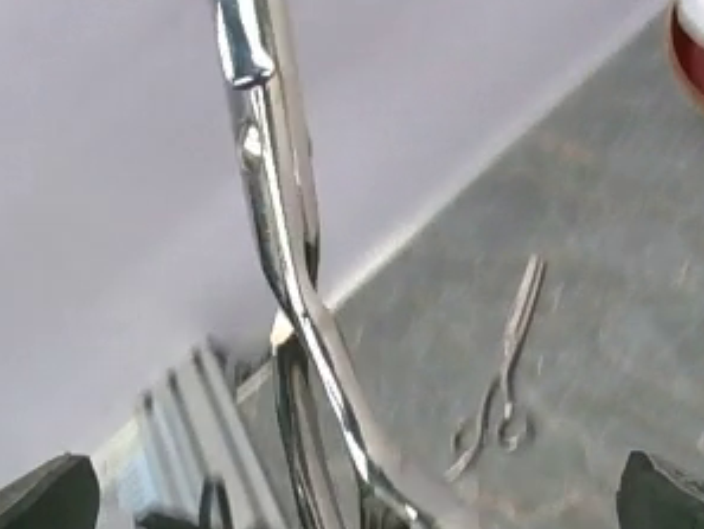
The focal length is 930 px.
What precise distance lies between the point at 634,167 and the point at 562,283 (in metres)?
0.098

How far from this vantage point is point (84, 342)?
30.31 inches

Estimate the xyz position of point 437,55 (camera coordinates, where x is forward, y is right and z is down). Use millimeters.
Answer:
(746, 68, -163)

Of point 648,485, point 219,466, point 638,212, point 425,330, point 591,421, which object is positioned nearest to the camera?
point 648,485

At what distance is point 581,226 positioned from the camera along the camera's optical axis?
641 millimetres

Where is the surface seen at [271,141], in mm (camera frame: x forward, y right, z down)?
(118, -10, -15)

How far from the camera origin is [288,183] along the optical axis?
11.9 centimetres

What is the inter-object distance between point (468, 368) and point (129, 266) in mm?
293

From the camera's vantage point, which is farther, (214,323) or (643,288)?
(214,323)

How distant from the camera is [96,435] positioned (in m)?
0.825

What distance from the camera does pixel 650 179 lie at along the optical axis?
627 millimetres

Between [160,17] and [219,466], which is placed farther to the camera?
[219,466]

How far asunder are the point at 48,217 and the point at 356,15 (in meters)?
0.274

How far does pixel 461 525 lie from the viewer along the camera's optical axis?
10.1 cm

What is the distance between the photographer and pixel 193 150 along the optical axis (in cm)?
71.6

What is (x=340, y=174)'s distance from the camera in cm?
76.9

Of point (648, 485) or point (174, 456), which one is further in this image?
point (174, 456)

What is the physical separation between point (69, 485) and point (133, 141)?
58.5cm

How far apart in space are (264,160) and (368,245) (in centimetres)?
64.7

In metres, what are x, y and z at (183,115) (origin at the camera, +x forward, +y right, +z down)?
(0.699, -0.124, -0.109)

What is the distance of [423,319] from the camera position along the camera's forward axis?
0.678 m

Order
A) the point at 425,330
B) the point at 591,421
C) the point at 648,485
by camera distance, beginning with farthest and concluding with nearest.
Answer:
the point at 425,330
the point at 591,421
the point at 648,485

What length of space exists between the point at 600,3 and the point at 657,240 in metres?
0.267
